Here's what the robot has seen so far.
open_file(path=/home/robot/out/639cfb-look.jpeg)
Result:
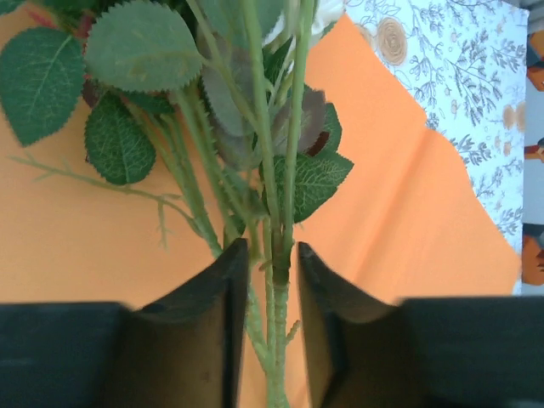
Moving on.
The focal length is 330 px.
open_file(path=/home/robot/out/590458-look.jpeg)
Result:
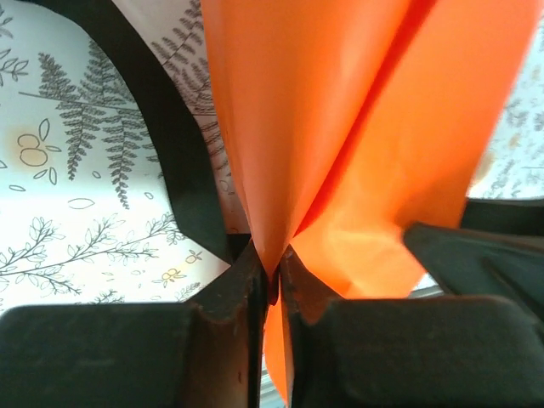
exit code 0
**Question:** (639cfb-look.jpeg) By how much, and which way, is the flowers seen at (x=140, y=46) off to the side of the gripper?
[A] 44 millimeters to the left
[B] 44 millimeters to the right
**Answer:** [A] 44 millimeters to the left

